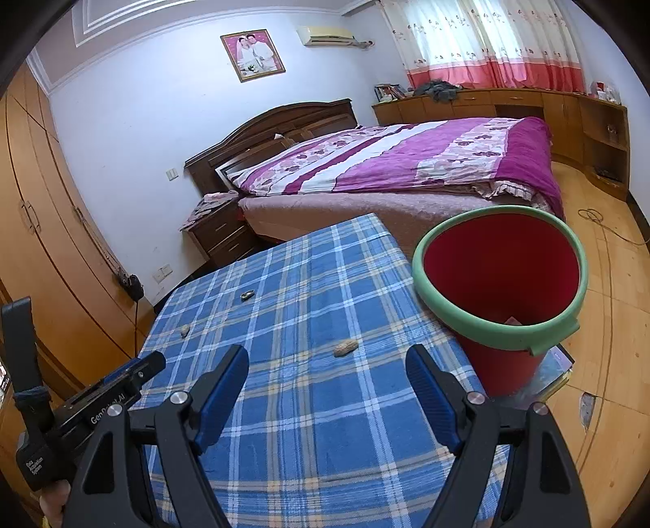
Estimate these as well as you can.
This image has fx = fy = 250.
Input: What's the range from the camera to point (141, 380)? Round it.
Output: Around 0.15 meters.
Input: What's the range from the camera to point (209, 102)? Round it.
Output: Around 1.63 meters.
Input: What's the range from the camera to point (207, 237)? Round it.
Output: Around 1.68 meters.
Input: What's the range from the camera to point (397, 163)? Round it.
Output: Around 0.86 meters.
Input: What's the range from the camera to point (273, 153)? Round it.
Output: Around 2.08 meters.
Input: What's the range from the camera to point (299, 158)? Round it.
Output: Around 1.90 meters.
